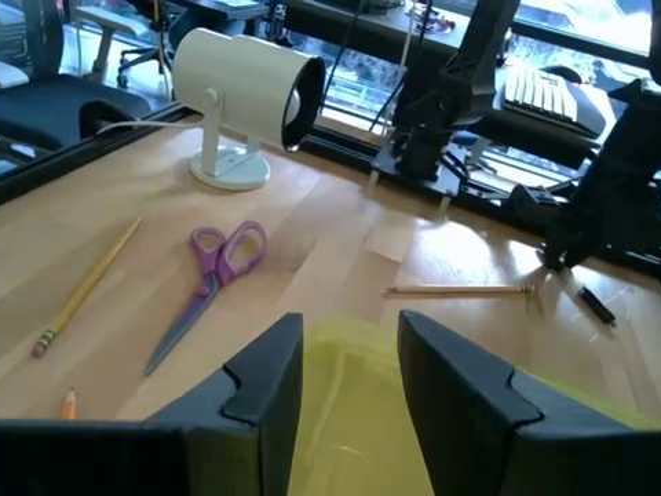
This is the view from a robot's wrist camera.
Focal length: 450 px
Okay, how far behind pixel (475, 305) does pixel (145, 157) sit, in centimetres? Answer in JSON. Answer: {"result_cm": 7.5}
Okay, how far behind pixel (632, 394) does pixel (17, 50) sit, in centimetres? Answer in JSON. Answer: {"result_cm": 109.1}
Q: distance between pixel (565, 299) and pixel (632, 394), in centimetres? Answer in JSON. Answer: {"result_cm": 13.2}
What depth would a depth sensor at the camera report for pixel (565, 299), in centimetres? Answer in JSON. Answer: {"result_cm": 54.1}
